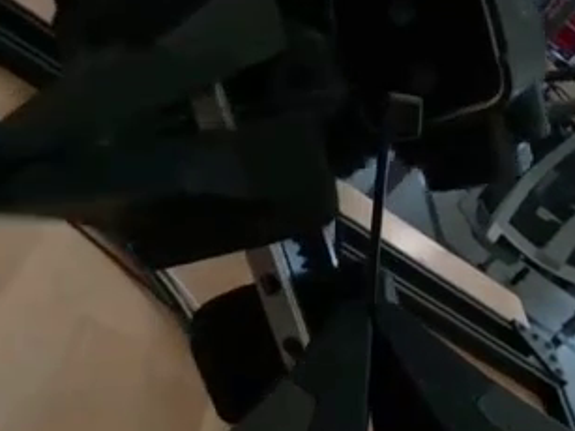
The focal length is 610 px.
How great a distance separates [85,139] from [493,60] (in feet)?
0.35

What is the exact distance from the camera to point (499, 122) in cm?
16.6

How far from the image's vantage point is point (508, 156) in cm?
17.2

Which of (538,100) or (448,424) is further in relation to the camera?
(538,100)

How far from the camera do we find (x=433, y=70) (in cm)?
16.8

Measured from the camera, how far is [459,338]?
1.869ft

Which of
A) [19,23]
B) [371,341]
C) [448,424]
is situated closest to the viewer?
[448,424]

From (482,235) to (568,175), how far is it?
1.189 feet

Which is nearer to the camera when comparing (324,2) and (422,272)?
(324,2)

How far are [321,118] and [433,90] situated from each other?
0.109 ft

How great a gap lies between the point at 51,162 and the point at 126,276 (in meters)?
0.30

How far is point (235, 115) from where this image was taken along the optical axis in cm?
16.0

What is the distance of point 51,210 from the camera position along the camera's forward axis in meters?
0.11

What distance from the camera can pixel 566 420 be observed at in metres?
0.55

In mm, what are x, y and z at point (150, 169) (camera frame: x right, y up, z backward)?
(-27, 9, -122)

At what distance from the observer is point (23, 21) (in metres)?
0.51

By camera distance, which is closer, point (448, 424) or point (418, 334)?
point (448, 424)

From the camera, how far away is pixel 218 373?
0.638 feet

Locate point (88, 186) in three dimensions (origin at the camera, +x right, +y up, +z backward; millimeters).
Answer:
(-36, 5, -110)

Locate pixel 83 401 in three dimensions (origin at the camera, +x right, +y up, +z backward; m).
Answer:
(-0.104, -0.095, -0.311)

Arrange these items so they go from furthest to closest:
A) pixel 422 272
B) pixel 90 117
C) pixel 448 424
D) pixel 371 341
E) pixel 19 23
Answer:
pixel 422 272 > pixel 19 23 > pixel 90 117 > pixel 371 341 > pixel 448 424

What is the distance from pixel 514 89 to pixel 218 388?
4.98 inches

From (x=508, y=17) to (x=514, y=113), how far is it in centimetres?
2.6
